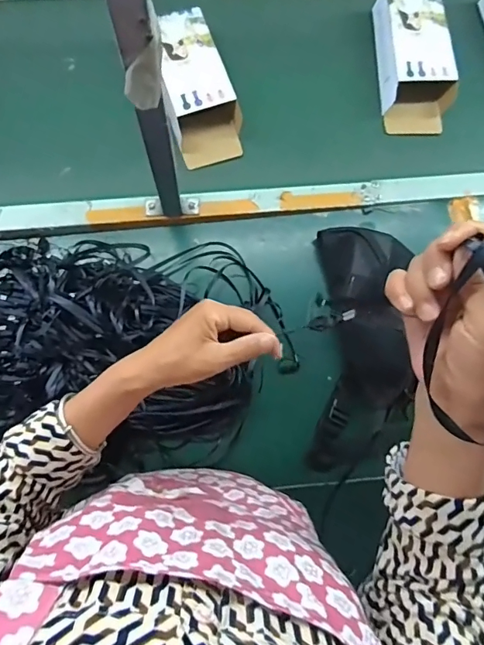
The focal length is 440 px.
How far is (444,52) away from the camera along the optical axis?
68.7cm

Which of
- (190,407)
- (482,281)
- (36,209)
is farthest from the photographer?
(36,209)

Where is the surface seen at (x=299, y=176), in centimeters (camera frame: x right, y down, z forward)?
(9.4, -24.1, 70.8)

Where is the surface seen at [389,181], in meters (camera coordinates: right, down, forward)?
(0.236, -0.229, 0.699)

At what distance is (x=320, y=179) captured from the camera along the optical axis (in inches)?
27.88

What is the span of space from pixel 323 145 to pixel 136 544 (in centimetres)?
64.8

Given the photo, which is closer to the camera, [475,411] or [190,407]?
[475,411]

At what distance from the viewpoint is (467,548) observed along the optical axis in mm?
334

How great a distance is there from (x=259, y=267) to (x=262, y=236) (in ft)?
0.19

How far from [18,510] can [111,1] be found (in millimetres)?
398

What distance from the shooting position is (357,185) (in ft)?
2.29

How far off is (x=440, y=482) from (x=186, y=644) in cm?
20.0

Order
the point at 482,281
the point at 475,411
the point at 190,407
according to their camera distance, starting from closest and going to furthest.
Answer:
the point at 482,281 < the point at 475,411 < the point at 190,407

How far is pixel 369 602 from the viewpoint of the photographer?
383 mm

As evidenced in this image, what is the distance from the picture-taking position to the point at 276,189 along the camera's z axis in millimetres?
689

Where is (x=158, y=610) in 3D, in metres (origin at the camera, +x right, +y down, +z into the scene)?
(-0.047, 0.159, 0.261)

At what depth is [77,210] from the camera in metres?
0.67

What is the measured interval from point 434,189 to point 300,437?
443mm

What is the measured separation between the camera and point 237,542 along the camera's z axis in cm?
33.9

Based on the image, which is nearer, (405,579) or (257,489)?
(405,579)

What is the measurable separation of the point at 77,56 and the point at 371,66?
50.9cm

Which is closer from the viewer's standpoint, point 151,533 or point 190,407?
point 151,533

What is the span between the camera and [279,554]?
1.085ft
